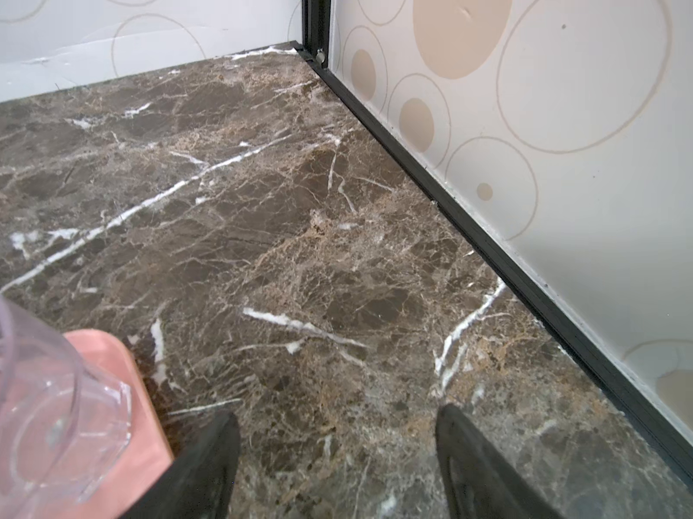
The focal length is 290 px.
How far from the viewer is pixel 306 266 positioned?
0.217 m

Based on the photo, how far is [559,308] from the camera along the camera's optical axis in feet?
0.909

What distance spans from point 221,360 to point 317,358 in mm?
59

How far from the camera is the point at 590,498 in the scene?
6.46 inches

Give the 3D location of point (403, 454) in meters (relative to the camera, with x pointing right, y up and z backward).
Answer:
(0.031, -0.102, -0.165)

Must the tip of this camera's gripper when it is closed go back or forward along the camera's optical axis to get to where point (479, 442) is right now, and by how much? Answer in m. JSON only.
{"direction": "back", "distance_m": 0.019}

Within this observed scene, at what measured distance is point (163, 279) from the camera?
0.200 meters

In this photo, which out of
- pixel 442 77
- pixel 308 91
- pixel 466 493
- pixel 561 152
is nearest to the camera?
pixel 466 493

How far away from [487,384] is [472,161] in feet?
0.683

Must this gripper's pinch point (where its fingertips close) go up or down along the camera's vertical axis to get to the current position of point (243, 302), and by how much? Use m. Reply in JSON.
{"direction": "up", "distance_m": 0.022}

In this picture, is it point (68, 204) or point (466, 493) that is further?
point (68, 204)

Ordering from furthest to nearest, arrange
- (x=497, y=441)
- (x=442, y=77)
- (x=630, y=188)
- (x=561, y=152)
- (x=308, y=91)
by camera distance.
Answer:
(x=308, y=91) > (x=442, y=77) > (x=561, y=152) > (x=630, y=188) > (x=497, y=441)

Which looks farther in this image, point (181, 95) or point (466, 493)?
point (181, 95)

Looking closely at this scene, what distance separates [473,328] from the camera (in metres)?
0.206

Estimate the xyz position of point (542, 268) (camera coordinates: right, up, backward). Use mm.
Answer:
(187, -8, -285)

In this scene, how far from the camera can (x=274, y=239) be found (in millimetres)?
226

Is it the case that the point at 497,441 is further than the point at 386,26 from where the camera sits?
No

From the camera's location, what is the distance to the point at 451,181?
1.101 ft

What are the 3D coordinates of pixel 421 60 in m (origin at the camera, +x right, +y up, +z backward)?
(0.078, 0.195, -0.305)

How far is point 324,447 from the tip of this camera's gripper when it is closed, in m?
0.083

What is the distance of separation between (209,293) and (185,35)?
329 mm

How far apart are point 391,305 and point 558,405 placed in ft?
0.384

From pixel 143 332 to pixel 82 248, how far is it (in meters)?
0.083

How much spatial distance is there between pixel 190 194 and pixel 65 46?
0.239m

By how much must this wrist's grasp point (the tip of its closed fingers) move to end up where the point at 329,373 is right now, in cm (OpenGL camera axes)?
(-0.7, -1.6, -8.7)

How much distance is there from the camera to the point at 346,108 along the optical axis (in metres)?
0.317

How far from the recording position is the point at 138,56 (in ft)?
1.099
